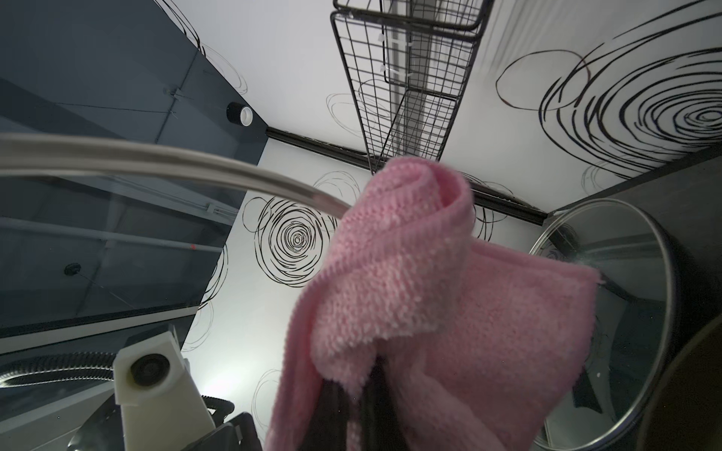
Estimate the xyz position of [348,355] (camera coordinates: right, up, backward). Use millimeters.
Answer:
(-2, -36, -75)

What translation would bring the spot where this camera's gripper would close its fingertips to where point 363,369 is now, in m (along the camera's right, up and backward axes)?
(0.002, 0.010, 0.019)

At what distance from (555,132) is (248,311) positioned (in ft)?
3.074

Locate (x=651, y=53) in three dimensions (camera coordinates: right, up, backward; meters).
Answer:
(0.333, 0.179, -0.282)

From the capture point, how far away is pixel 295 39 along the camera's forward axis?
465mm

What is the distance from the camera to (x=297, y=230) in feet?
2.890

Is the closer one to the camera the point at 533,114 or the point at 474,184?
the point at 533,114

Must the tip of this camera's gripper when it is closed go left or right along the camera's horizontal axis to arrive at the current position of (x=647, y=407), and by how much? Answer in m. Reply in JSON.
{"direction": "right", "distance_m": 0.236}

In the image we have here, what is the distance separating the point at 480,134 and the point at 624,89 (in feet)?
0.738

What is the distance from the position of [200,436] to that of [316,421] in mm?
182

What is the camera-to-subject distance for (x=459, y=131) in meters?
0.557

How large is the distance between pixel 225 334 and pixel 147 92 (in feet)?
8.066

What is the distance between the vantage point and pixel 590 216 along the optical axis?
0.371 meters

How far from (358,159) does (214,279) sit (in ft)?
2.151

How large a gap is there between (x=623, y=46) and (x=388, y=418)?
0.441 metres

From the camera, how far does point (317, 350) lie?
3.04 inches

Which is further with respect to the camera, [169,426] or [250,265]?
[250,265]

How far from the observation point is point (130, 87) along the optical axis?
2.137 metres

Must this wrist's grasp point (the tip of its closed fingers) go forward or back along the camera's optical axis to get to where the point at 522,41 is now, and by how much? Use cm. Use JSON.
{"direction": "forward", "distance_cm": 23.1}

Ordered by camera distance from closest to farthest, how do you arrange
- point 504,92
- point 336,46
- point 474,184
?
point 504,92
point 336,46
point 474,184

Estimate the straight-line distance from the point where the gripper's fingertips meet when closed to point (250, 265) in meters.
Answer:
0.884

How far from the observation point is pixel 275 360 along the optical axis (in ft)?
2.682

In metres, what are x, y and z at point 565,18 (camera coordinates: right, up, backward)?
(0.239, 0.217, -0.284)

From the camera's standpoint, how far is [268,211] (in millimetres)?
917

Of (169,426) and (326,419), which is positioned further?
(169,426)

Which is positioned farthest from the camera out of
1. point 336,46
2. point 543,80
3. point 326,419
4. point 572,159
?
point 572,159

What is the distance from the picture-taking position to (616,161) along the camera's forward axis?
0.438 metres
